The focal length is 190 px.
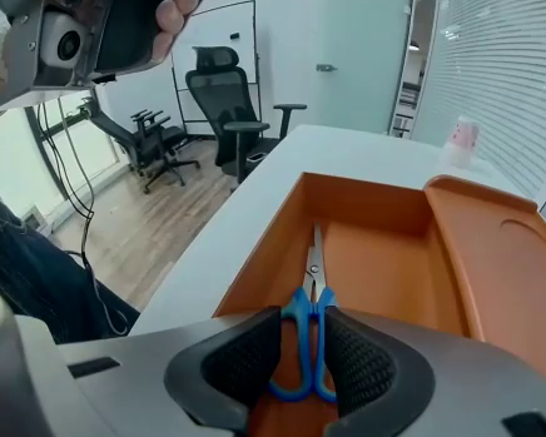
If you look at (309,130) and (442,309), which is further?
(309,130)

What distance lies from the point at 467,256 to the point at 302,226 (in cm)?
14.9

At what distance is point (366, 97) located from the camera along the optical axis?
164.3 centimetres

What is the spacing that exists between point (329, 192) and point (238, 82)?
1384 mm

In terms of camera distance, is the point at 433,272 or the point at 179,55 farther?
the point at 179,55

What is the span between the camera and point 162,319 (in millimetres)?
141

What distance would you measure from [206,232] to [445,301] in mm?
234

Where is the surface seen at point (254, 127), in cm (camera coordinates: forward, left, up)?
(83.5, 9.4, 42.1)

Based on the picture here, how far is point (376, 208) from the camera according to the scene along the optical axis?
166 millimetres

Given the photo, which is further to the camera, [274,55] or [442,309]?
[274,55]

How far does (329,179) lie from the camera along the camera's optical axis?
169 millimetres

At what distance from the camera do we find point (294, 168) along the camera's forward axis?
306 mm

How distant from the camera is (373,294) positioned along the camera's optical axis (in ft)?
0.45

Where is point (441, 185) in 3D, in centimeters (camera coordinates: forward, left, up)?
(11.9, -13.9, 2.7)

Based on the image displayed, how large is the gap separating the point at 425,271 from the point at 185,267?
0.743 ft

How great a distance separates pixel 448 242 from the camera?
0.09 m

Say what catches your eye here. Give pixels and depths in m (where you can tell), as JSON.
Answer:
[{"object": "orange box", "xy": [383, 207], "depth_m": 0.161}, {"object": "lid", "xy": [525, 289]}]

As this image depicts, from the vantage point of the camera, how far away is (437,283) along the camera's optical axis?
115 mm
